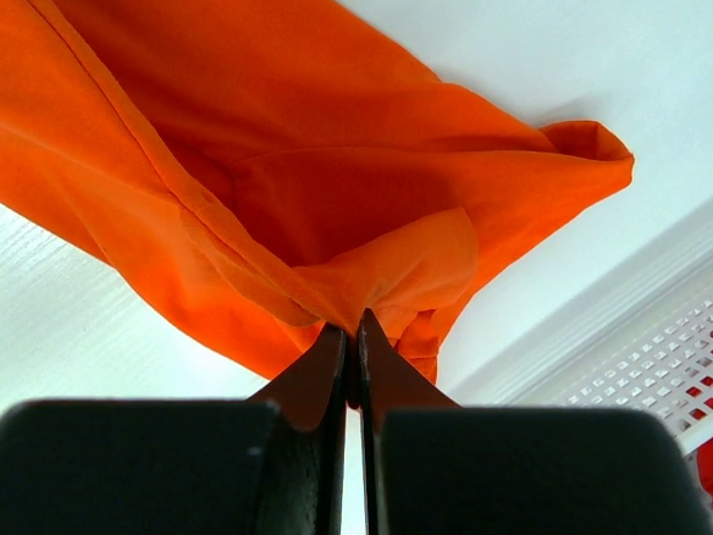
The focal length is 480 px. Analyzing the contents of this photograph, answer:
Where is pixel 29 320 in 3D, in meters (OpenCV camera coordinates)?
(-0.178, 0.029, 0.261)

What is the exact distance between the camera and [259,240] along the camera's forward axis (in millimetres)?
255

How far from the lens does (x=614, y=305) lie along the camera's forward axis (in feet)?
1.12

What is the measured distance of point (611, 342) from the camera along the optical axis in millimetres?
353

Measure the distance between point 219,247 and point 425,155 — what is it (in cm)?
14.0

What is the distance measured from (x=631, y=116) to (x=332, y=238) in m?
0.20

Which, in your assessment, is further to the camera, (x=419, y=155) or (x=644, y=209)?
(x=644, y=209)

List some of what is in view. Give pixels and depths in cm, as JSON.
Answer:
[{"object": "orange cloth", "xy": [310, 160], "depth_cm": 25.0}]

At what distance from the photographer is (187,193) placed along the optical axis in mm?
151

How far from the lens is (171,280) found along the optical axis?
0.24 metres

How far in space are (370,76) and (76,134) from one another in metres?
0.14

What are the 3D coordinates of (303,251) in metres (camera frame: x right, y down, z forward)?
(-0.029, -0.009, 0.259)

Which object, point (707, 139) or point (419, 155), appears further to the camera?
point (707, 139)

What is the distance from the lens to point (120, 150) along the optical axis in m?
0.16

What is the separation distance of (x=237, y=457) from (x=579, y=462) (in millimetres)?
22

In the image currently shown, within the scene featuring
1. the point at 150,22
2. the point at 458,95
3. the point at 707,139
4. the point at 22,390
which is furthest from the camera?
the point at 707,139

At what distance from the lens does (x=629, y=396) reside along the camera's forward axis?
1.027 feet

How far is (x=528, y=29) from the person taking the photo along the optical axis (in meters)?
0.25
